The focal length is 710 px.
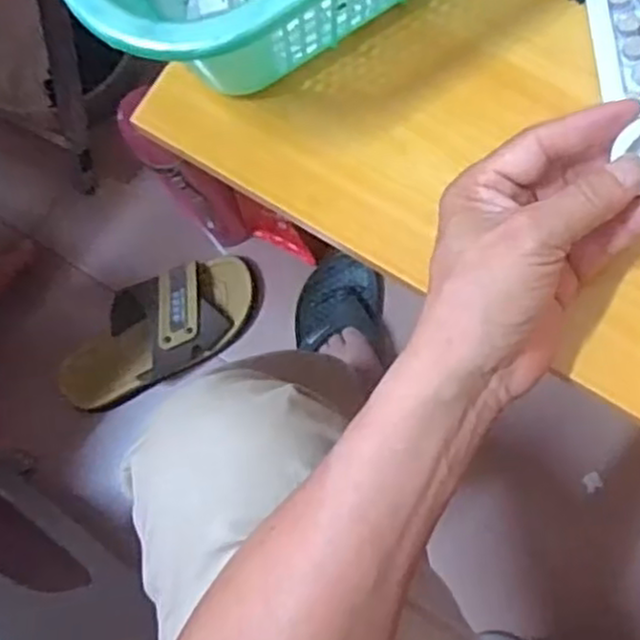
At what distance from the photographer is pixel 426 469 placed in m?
0.303

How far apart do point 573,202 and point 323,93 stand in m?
0.170

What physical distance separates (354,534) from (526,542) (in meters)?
0.612

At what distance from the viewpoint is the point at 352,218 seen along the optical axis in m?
0.385

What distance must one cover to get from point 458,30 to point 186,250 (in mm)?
557

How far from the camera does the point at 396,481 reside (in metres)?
0.300

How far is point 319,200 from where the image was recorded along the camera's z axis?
38.7 cm

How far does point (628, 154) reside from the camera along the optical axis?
0.307 metres

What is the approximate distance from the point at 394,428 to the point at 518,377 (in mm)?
62

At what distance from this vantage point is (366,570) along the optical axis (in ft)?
0.986

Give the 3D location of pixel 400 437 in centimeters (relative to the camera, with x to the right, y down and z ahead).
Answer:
(3.6, 5.0, 29.7)

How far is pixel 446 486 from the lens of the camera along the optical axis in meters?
0.313

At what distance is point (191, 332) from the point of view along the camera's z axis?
0.867 meters

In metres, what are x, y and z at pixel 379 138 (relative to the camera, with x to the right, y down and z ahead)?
(0.036, -0.099, 0.395)

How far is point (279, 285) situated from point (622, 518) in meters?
0.519

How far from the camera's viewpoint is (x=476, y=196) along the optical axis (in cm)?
31.4

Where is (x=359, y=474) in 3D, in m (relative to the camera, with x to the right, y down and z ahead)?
(0.019, 0.066, 0.296)
